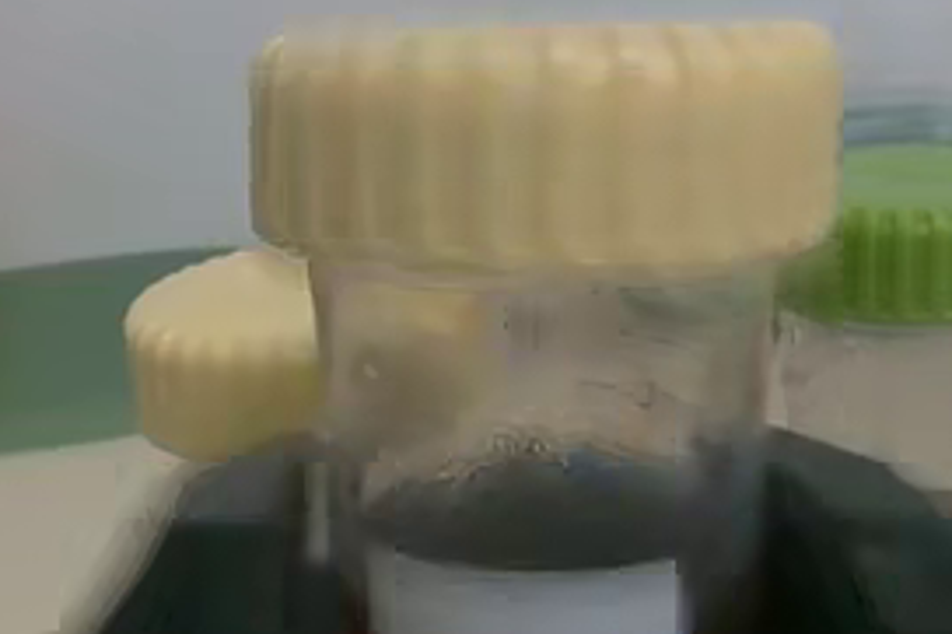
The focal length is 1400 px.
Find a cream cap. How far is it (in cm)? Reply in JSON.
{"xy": [509, 148], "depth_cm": 7.2}
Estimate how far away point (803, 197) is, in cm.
7.8
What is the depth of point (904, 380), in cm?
14.6
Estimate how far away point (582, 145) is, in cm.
7.1
